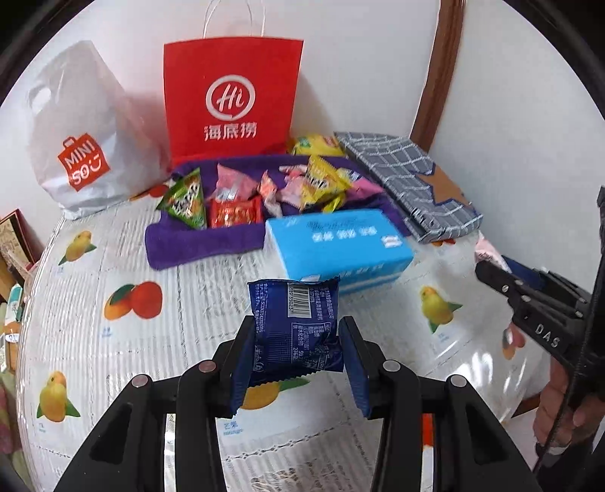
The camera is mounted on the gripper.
Where in the image do you see a blue tissue pack, and how far from the camera (in m)? Not visible? Then just say "unknown".
=> x=340, y=246, 0.231 meters
Depth of the spot at x=230, y=315 from the viewer?
=> 0.229 meters, roughly.
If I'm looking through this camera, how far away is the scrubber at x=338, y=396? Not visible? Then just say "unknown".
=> unknown
Does the photo show a fruit-print cover? (yes/no)
=> yes
nearer the camera? the spot at x=423, y=269 or the spot at x=387, y=177
=> Closer: the spot at x=423, y=269
When you look at this picture and think about how far things are from the camera, which would you say is nearer, the dark blue snack packet or the spot at x=233, y=374? Not visible? Then just say "unknown".
=> Pretty sure it's the spot at x=233, y=374.
